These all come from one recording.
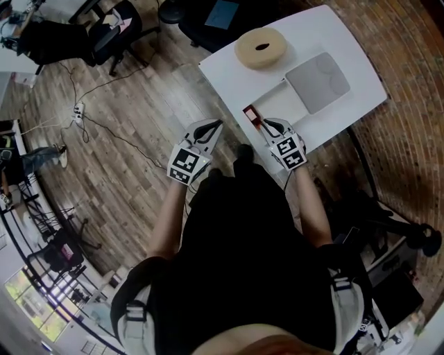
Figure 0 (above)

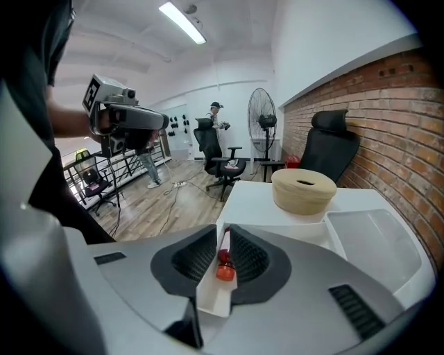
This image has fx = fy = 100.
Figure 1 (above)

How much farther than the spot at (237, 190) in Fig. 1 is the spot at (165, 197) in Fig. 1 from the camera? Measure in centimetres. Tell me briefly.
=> 126 cm more distance.
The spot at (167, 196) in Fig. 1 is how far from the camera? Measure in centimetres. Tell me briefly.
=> I'd estimate 171 cm.
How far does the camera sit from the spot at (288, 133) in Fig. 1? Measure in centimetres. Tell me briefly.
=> 186 cm.
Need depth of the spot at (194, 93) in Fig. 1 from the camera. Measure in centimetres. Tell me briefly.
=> Maybe 256 cm.
